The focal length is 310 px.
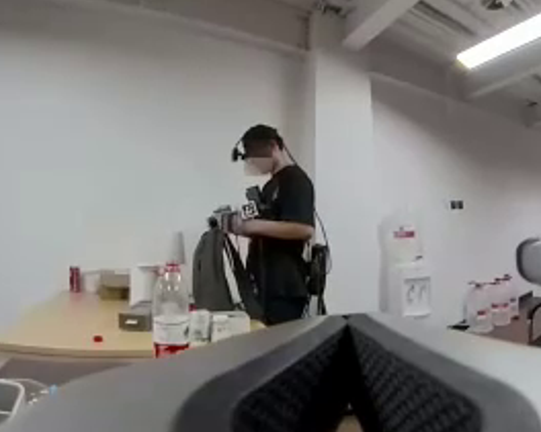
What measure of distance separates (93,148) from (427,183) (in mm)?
2762

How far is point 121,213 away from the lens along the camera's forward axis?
1860 mm

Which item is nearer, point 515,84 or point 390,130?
point 390,130

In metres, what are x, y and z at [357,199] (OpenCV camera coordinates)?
(0.640, -0.113, 2.224)

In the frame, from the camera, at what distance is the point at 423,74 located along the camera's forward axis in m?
2.702

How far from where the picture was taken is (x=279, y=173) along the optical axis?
1539mm

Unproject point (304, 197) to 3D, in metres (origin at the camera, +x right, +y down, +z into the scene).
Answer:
(0.154, -0.083, 1.419)

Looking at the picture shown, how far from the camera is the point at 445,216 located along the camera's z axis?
9.208 feet

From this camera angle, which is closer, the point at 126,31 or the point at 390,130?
the point at 126,31

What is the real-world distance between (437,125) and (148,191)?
276.1 cm

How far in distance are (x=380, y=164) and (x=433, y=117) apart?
3.146 feet

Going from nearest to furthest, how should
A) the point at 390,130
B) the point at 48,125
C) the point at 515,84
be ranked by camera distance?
the point at 48,125, the point at 390,130, the point at 515,84

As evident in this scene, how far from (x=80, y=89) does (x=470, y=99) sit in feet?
12.311

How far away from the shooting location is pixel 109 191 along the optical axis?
183.0cm

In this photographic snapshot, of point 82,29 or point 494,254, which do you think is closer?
point 82,29

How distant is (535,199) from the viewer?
350.7 centimetres

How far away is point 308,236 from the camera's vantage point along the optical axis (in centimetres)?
138.0

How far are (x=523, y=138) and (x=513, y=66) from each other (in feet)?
5.709

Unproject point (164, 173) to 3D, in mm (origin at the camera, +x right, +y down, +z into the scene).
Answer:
(-673, -259, 1952)

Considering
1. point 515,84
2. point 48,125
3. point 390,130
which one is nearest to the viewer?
point 48,125

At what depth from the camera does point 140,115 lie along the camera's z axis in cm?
188.6

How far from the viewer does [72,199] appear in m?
1.750

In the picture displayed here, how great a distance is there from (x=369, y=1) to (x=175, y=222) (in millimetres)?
2027
